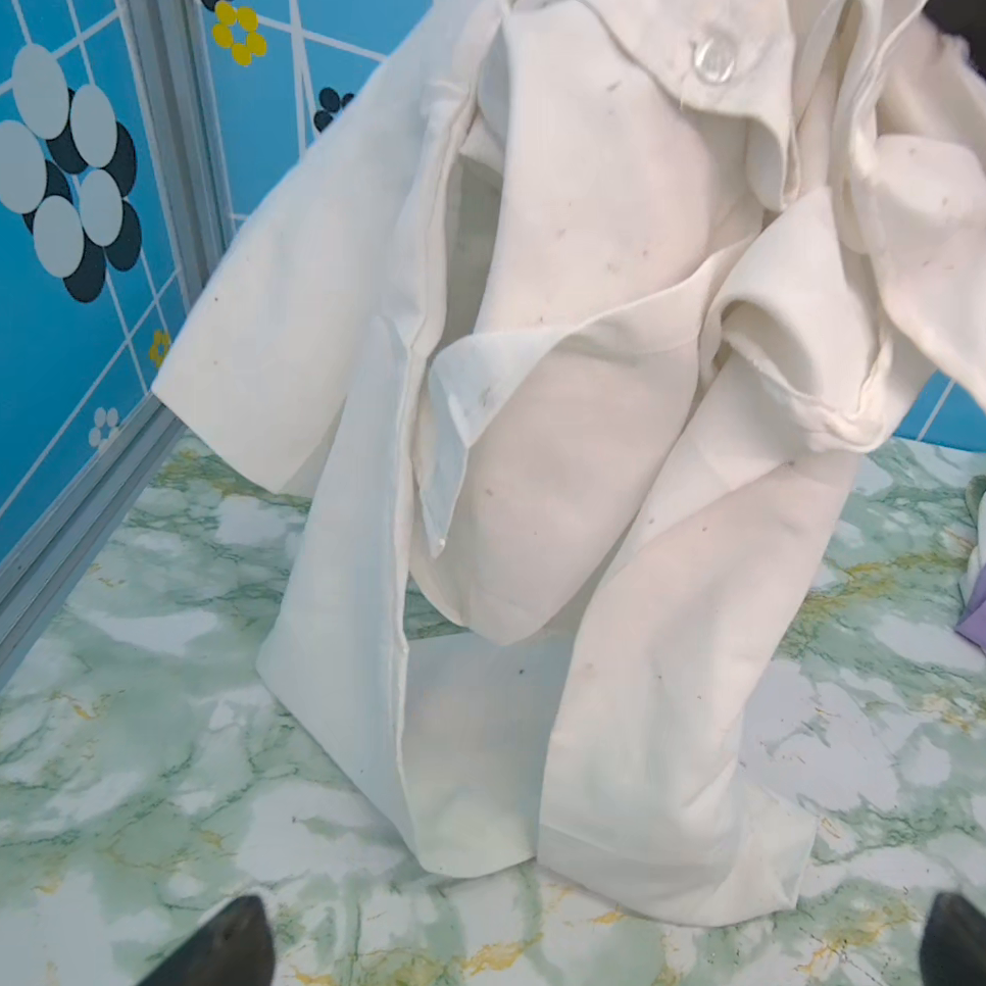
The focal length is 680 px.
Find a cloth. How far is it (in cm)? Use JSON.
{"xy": [614, 276], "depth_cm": 18.7}
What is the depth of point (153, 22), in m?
0.472
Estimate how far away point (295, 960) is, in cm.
29.3
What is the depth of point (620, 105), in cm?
17.6
